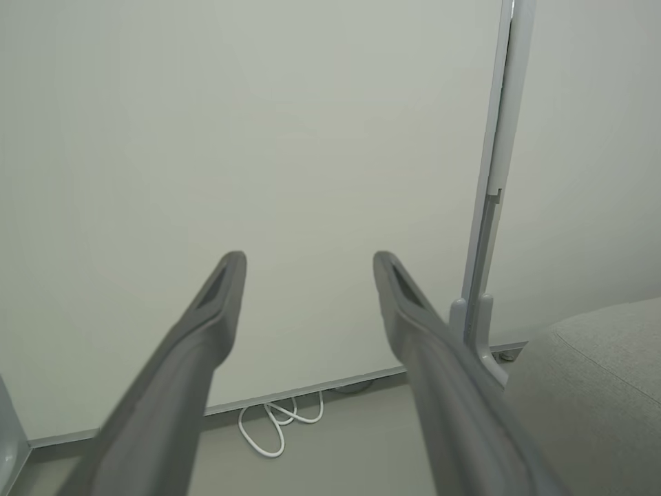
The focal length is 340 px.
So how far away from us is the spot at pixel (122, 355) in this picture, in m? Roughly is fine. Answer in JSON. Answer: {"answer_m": 0.61}
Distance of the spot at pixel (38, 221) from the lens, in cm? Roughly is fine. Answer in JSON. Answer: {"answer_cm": 50}
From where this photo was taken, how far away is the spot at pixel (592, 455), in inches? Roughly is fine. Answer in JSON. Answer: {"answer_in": 17}
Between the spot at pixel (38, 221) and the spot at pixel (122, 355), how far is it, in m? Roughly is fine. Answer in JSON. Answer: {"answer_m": 0.28}
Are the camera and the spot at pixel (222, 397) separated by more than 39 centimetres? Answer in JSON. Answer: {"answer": true}
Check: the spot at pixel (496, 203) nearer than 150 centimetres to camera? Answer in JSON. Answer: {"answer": true}
